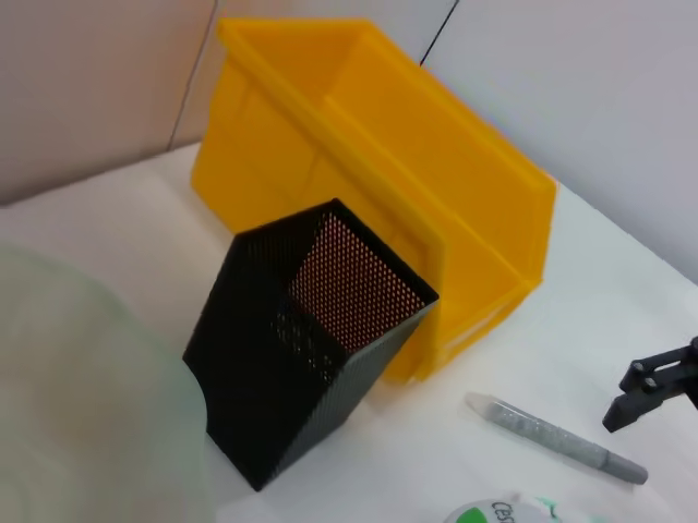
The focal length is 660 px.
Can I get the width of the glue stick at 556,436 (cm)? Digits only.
1.7
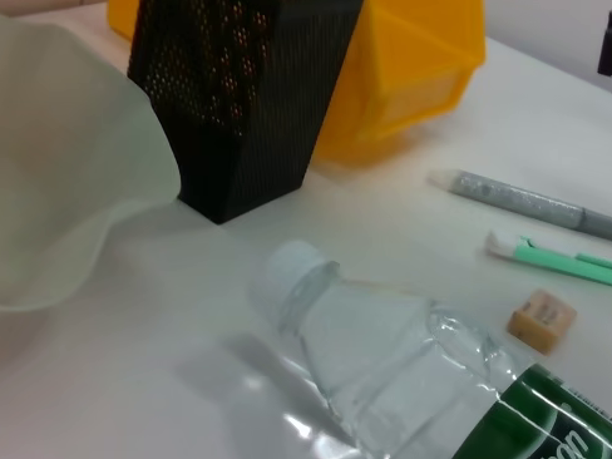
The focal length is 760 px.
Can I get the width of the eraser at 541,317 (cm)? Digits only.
2.3
